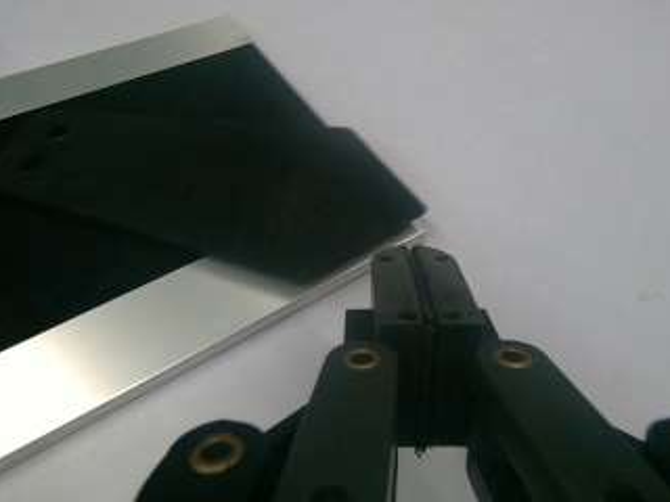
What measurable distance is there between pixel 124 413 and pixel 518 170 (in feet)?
0.508

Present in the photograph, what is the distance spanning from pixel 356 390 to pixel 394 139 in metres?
0.138

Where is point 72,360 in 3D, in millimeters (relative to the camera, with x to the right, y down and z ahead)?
(-73, 31, 132)

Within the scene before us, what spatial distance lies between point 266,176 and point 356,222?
0.123ft

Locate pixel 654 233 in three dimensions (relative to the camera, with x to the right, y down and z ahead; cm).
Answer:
(11.6, -0.6, 15.5)

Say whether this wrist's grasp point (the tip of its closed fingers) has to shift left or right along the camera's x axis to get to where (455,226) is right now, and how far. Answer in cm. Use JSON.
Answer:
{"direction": "right", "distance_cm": 2.4}

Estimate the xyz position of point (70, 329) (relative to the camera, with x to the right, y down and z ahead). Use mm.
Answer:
(-76, 23, 137)

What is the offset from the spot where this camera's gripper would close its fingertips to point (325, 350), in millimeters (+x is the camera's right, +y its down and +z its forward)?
(-20, 20, 21)

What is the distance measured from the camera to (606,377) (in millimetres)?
126

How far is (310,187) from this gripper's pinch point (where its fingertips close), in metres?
0.064

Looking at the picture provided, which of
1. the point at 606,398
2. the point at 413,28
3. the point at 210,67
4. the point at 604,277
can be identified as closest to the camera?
the point at 606,398

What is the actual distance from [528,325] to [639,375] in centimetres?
3.4

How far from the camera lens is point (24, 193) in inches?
6.37

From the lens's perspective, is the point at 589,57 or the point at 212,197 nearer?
the point at 212,197

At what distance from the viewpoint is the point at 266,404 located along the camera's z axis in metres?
0.125

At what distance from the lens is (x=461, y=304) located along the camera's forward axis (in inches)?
3.01

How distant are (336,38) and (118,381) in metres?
0.176

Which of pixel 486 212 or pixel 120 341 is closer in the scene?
pixel 120 341

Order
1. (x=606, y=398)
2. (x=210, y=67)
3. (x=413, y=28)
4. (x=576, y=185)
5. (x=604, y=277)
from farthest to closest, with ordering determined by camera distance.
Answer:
(x=413, y=28) > (x=210, y=67) > (x=576, y=185) > (x=604, y=277) > (x=606, y=398)

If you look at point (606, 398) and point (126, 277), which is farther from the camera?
point (126, 277)

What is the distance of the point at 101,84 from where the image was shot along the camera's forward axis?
196mm

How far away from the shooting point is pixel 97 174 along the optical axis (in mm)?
165

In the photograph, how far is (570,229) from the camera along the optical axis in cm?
15.6

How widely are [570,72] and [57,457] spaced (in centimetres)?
24.5

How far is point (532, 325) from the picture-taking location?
5.34 inches

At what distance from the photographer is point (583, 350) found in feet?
0.429

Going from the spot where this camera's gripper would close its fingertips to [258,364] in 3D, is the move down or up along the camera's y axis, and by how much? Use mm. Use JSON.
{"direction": "down", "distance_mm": 24}
